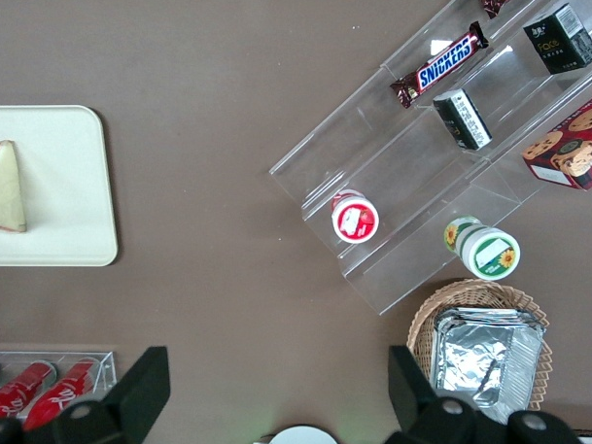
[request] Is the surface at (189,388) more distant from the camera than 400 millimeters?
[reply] yes
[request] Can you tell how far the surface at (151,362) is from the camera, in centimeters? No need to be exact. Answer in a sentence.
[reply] Measured from the camera, the surface at (151,362) is 13 centimeters away.
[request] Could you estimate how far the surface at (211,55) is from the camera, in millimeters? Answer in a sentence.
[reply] From the viewpoint of this photo, the surface at (211,55) is 561 millimeters away.
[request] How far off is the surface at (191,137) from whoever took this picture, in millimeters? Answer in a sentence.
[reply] From the viewpoint of this photo, the surface at (191,137) is 593 millimeters away.
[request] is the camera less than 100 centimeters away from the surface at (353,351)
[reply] yes
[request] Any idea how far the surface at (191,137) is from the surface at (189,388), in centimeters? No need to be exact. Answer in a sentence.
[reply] Taking depth into account, the surface at (191,137) and the surface at (189,388) are 45 centimeters apart.
